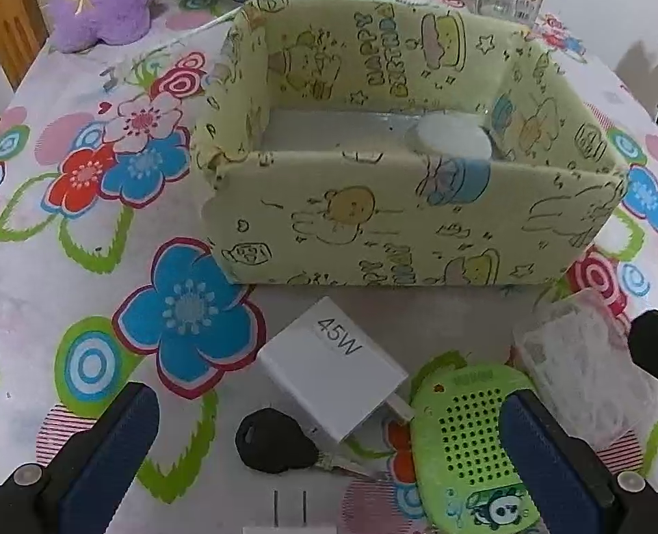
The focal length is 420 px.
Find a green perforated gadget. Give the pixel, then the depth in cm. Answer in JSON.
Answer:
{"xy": [472, 457], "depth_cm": 18.0}

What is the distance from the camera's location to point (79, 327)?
0.699 feet

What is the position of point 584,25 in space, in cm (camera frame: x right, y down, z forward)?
(46.2, -43.6, 56.3)

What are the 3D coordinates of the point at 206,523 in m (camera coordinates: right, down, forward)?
(-0.058, 0.122, 0.167)

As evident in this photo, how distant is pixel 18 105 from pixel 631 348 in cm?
50.9

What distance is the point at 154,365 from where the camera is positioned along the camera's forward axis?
0.206 m

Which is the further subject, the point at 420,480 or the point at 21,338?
the point at 21,338

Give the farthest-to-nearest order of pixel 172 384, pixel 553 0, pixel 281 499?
1. pixel 553 0
2. pixel 172 384
3. pixel 281 499

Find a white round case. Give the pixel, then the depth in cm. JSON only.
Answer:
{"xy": [452, 135], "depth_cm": 26.7}

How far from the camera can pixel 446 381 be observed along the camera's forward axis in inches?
7.88

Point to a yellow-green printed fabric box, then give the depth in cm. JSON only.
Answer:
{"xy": [409, 227], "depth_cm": 17.7}

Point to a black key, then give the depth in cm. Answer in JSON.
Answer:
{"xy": [268, 439], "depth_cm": 18.7}

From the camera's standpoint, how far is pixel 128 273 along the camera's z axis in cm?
23.3

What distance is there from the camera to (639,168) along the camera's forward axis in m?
0.311

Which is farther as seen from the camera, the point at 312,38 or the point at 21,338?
the point at 312,38

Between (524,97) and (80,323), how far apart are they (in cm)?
31.2

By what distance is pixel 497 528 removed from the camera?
0.529 feet

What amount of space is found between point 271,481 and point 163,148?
23.9 centimetres

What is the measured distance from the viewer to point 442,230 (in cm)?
17.9

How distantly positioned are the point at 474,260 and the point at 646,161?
0.931 feet

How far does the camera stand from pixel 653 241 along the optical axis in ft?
0.872
